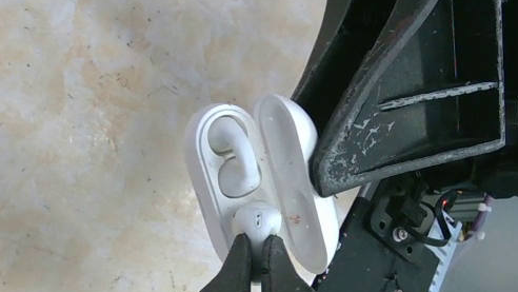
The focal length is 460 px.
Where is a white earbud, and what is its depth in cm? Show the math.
Pixel: (228, 141)
Edge pixels: (224, 117), (243, 195)
Size in the image = √((243 - 224)² + (195 - 117)²) = 80 px
Real size ≈ 2.7 cm
Distance = focal length · real size / size in the image = 460 · 2.7 / 80 = 15.5 cm
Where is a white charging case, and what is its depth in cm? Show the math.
Pixel: (279, 128)
Edge pixels: (200, 205), (307, 178)
Size in the image = √((307 - 200)² + (205 - 178)²) = 110 px
Real size ≈ 3.8 cm
Distance = focal length · real size / size in the image = 460 · 3.8 / 110 = 15.9 cm
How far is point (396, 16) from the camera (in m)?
0.156
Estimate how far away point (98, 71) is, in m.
0.298
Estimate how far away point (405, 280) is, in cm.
41.7
